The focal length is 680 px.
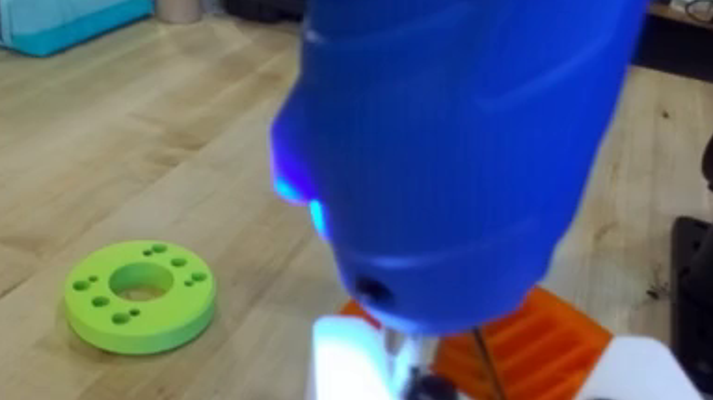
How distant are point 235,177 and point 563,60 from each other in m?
0.476

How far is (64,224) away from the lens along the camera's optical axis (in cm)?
46.3

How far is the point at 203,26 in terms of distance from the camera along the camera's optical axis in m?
0.834

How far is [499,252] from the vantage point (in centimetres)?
10.4

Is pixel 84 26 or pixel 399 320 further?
pixel 84 26

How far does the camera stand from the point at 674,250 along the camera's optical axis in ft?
1.769

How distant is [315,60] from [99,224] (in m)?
0.416

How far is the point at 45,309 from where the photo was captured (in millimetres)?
390

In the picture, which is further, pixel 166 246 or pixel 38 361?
pixel 166 246

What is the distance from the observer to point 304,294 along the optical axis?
436mm

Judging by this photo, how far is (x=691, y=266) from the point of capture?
50.4 centimetres

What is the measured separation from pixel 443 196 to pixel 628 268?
0.461 meters

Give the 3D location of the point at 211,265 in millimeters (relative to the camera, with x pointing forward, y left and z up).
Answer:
(448, 98, -44)

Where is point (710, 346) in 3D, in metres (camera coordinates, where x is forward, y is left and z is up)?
(0.443, -0.218, -0.092)

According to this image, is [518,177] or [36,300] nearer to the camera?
[518,177]

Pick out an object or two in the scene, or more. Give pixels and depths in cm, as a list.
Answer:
- lime-green disc (140,294): 40.3 cm

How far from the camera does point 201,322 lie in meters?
0.388

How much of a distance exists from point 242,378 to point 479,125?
1.016 feet
